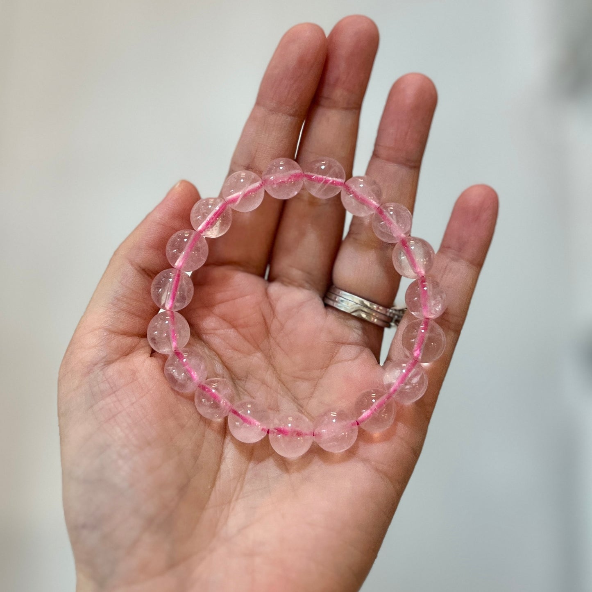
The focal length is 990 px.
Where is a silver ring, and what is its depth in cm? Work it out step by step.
Location: (363, 308)
Opposite edges: (325, 295), (400, 320)
Size in the image = √((400 − 325)² + (320 − 295)²) = 79 px
Physical size ≈ 2.0 cm
Depth = focal length × physical size / size in the image = 990 × 2.0 / 79 = 25.1 cm
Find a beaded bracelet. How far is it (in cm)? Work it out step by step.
Location: (221, 390)
Opposite edges: (216, 198), (384, 428)
Size in the image = √((384 − 216)² + (428 − 198)²) = 285 px
Physical size ≈ 6.7 cm
Depth = focal length × physical size / size in the image = 990 × 6.7 / 285 = 23.3 cm
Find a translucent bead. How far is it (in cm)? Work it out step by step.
Location: (405, 380)
Opposite edges: (389, 361), (420, 396)
Size in the image = √((420 − 389)² + (396 − 361)²) = 47 px
Physical size ≈ 1.1 cm
Depth = focal length × physical size / size in the image = 990 × 1.1 / 47 = 23.2 cm
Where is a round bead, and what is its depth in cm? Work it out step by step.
Location: (378, 414)
Opposite edges: (367, 391), (384, 431)
Size in the image = √((384 − 367)² + (431 − 391)²) = 43 px
Physical size ≈ 1.0 cm
Depth = focal length × physical size / size in the image = 990 × 1.0 / 43 = 23.0 cm
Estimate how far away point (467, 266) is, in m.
0.240
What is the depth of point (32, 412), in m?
0.280
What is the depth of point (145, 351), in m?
0.225
